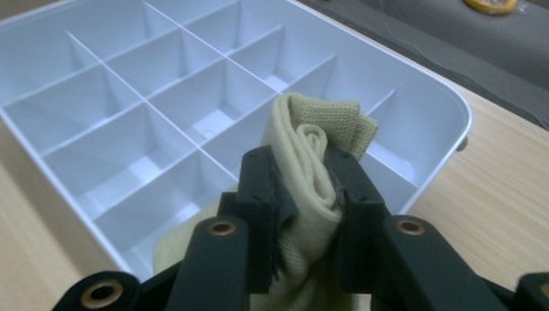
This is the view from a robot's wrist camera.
Out of the surface at (116,254) and the surface at (245,41), which one is the farther away? Reply in plain English.
Answer:
Between the surface at (116,254) and the surface at (245,41), the more distant from the lens is the surface at (245,41).
How far is the white divided tray at (31,36) from where the picture was taken? In mm, please. Reply in plain English.
Answer:
The white divided tray at (31,36) lies at roughly 265 millimetres from the camera.
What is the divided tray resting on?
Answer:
a light wooden surface
For this image, determine the depth of the surface at (396,95). In mm, please. Reply in plain English.
Answer:
The estimated depth of the surface at (396,95) from the camera is 278 millimetres.
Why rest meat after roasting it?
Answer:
Resting lets the juices settle so the meat stays moist when cut.
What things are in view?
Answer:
gripper, cloth, divided tray, wooden surface, yellow ring-shaped item
Seen from the camera, which is farther off, the surface at (56,92) or the surface at (404,158)? Reply in plain English.
Answer:
Between the surface at (56,92) and the surface at (404,158), the greater distance from the camera belongs to the surface at (404,158).
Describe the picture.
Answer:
A black gripper holds a folded pale yellow-green cloth over a white compartment tray on a light wooden surface.
